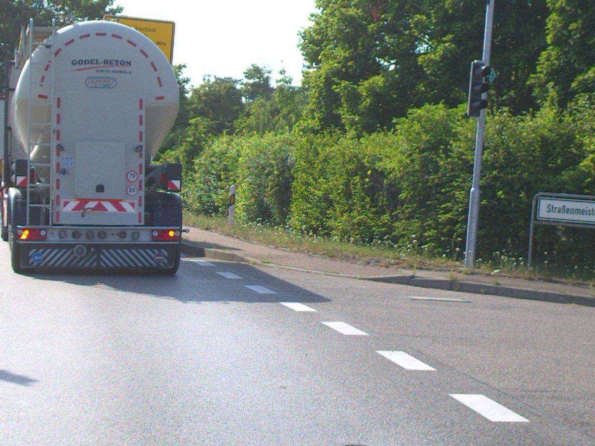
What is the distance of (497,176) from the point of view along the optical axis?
2860 centimetres

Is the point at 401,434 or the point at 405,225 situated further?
the point at 405,225

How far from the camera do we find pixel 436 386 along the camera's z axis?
509 inches

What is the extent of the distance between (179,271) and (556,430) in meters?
14.9

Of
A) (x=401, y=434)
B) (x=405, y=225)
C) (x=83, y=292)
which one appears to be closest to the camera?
(x=401, y=434)

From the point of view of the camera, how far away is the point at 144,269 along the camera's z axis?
1040 inches

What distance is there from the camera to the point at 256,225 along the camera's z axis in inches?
1484

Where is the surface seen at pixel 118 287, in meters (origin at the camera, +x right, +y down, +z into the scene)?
(-2.37, 0.86, 22.68)

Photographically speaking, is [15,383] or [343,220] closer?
[15,383]

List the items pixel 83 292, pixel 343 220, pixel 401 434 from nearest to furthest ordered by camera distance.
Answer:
pixel 401 434 → pixel 83 292 → pixel 343 220

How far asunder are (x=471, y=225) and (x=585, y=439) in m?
18.7

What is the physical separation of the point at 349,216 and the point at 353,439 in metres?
22.8

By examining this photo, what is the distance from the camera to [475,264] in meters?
28.0

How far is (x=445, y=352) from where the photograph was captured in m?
15.5

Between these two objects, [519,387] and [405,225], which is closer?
[519,387]

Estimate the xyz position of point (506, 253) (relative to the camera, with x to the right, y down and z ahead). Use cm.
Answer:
(348, 51, 2867)

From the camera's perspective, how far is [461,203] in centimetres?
2930

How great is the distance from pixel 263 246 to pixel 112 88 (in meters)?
7.83

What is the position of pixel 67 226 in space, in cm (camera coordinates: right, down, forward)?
(-332, 6, 2467)

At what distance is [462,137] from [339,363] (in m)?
16.2

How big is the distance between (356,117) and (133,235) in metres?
15.8

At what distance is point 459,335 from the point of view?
17449mm

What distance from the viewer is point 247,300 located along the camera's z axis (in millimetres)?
20916
